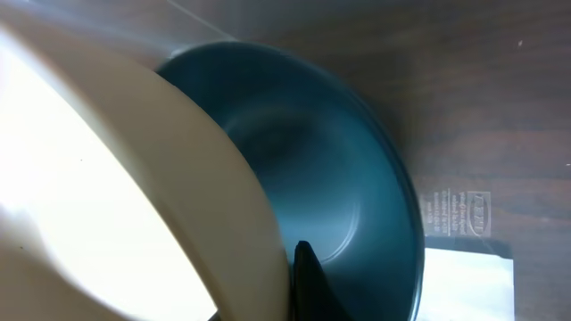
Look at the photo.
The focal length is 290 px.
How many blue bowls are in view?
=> There is one blue bowl.
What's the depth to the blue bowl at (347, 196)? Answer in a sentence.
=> In this image, the depth of the blue bowl at (347, 196) is roughly 17.6cm.
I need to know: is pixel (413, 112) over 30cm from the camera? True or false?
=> false
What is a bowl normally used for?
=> A bowl is normally used for holding or serving food.
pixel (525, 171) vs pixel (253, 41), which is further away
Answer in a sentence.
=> Ranking pixel (525, 171) and pixel (253, 41) by depth, the farther comes out as pixel (253, 41).
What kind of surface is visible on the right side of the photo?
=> A dark brown, wood-like surface.
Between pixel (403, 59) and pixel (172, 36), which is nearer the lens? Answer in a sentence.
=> When pixel (172, 36) and pixel (403, 59) are compared by distance to the camera, the closer is pixel (403, 59).
